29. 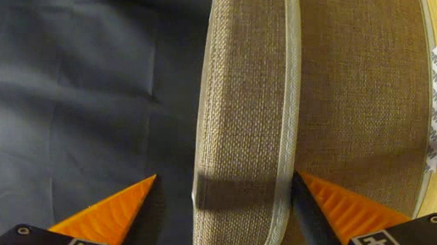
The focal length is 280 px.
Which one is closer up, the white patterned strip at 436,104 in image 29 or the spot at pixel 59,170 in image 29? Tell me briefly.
The white patterned strip at 436,104 in image 29, it seems.
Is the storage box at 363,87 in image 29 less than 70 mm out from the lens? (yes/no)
No
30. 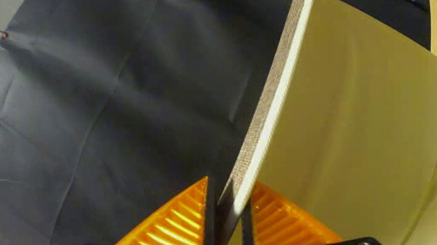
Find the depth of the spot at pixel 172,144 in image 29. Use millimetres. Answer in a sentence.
Its depth is about 864 mm.
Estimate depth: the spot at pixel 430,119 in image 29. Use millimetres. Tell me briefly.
About 175 mm from the camera.
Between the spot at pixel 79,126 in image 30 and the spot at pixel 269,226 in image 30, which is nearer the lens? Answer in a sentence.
Pretty sure it's the spot at pixel 269,226 in image 30.
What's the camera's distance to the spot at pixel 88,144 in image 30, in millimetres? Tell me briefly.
About 741 mm from the camera.
